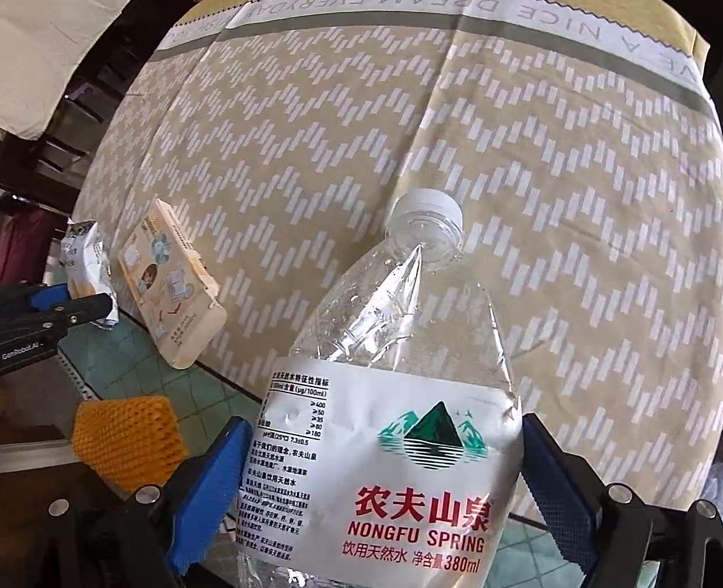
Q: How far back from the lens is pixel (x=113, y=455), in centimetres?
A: 18.2 cm.
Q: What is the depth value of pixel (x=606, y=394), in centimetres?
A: 12.9 cm.
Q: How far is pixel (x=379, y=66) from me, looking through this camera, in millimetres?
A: 200 mm.
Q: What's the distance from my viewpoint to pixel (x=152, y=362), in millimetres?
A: 215 mm.
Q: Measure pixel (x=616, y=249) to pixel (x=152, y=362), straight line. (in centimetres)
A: 29.1 cm.
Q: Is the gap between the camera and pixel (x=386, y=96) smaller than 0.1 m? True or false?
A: False.
